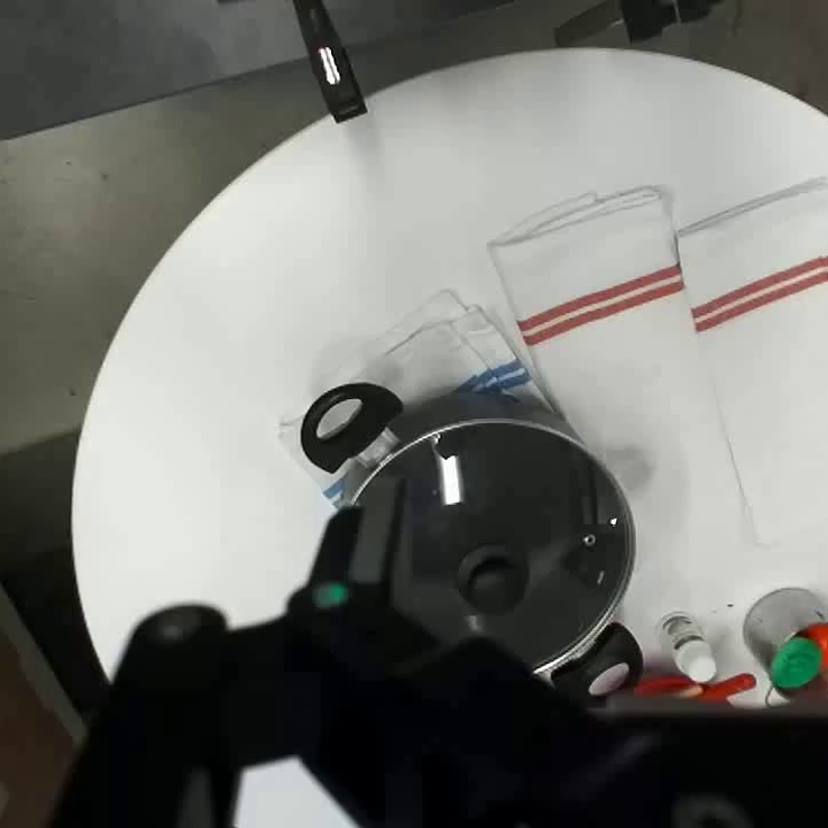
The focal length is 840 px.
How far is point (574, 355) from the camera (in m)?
0.756
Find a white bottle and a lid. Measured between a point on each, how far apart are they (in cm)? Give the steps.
White bottle: pixel (684, 639), depth ≈ 84.9 cm
Lid: pixel (510, 570), depth ≈ 65.0 cm
Offset across the image ≈ 21.1 cm
Depth offset = 84.9 - 65.0 = 19.9 cm
Straight-line distance = √(offset across the image² + depth offset²) = √(21.1² + 19.9²) = 29.0 cm
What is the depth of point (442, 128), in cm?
68.1
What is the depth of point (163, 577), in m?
0.783
